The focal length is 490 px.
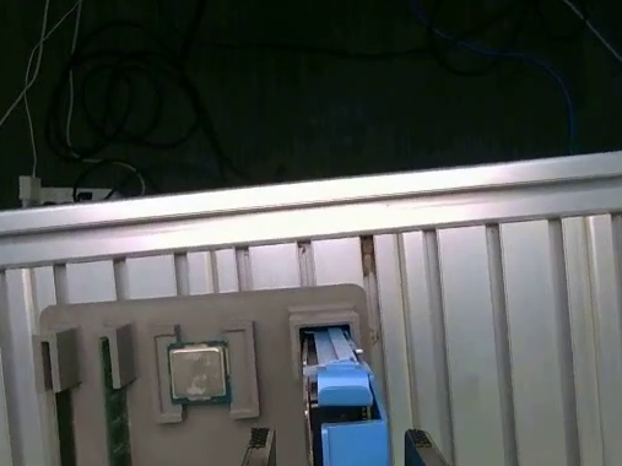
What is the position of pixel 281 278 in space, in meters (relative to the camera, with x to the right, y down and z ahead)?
(-0.019, 0.029, 0.308)

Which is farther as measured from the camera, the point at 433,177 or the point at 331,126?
the point at 331,126

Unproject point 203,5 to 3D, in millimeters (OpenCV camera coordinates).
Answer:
(-253, -532, 1159)

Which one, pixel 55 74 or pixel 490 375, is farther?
pixel 55 74

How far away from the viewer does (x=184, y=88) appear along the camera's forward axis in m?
1.155

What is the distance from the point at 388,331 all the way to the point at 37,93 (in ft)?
3.885

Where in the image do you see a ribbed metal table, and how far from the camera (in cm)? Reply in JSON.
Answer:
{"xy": [529, 364], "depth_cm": 30.4}

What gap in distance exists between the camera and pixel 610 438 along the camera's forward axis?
0.301 m

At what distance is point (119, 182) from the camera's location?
1152 millimetres

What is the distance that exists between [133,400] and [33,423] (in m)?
0.071

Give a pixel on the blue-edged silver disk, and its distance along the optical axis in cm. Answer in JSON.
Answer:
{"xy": [199, 373], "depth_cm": 28.6}

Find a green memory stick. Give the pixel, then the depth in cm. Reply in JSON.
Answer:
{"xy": [115, 432], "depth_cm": 27.9}

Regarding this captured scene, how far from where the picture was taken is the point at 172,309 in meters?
0.299

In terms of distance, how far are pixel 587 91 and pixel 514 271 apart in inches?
41.06

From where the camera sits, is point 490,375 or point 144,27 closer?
point 490,375

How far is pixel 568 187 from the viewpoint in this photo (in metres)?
0.308

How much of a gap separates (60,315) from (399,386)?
0.718ft

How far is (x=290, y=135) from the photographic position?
1.144 metres

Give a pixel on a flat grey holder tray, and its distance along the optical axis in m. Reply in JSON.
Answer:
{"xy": [270, 309], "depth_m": 0.300}

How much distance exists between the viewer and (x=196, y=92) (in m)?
1.154

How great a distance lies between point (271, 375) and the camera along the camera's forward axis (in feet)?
0.972
